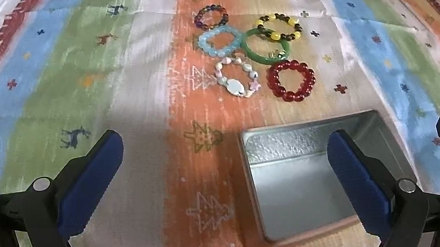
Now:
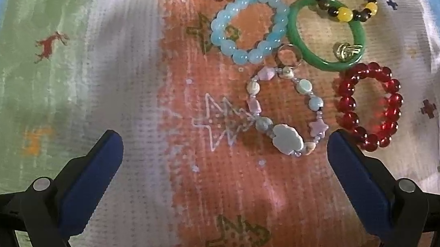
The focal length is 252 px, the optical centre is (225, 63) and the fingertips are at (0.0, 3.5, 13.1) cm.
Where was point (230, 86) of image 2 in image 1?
[206, 64]
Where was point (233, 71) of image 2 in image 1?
[208, 58]
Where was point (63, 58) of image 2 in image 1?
[113, 45]
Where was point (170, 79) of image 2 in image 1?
[175, 57]
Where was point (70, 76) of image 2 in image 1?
[117, 54]
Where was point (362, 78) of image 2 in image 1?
[285, 67]
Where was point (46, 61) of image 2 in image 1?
[102, 46]
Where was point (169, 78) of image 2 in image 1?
[174, 57]
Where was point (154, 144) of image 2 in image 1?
[162, 82]
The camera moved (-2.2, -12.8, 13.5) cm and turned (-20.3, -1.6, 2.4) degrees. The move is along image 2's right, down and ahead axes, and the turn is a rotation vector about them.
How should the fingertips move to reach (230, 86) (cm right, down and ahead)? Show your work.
Match in image 1: (206, 64)
Lens distortion: small
Without the rotation = (206, 64) rotated by (20.3, 1.6, -2.4) degrees = (210, -28)
Parallax in y = -28 - 86 = -114 px
Pixels from centre = -28 - 63 = -91 px
Depth = (focal length · move down - pixels from centre · move ahead) / parallax = (252 · (-12.8) - (-91) · 13.5) / (-114) = (-3225.6 - (-1228.5)) / (-114) = -1997.1 / (-114) = 17.5 cm
Right of the camera = (x - centre x) · depth / focal length = (230 - 225) · 17.5 / 252 = 0.3 cm
Down from the camera = (y - centre y) · depth / focal length = (86 - 63) · 17.5 / 252 = 1.6 cm
Offset = (right, down, depth) - fingertips = (0.3, 1.6, 17.5) - (0.0, 3.5, 13.1) = (0.3, -1.9, 4.4) cm
Between the fingers? no
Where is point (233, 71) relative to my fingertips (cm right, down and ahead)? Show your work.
Match in image 1: (208, 58)
Lens distortion: small
Without the rotation = (208, 58) rotated by (20.3, 1.6, -2.4) degrees = (212, -35)
Parallax in y = -35 - 71 = -106 px
Pixels from centre = -35 - 63 = -98 px
Depth = (focal length · move down - pixels from centre · move ahead) / parallax = (252 · (-12.8) - (-98) · 13.5) / (-106) = (-3225.6 - (-1323)) / (-106) = -1902.6 / (-106) = 17.9 cm
Right of the camera = (x - centre x) · depth / focal length = (233 - 225) · 17.9 / 252 = 0.6 cm
Down from the camera = (y - centre y) · depth / focal length = (71 - 63) · 17.9 / 252 = 0.6 cm
Offset = (right, down, depth) - fingertips = (0.6, 0.6, 17.9) - (0.0, 3.5, 13.1) = (0.6, -2.9, 4.8) cm
Between the fingers? no
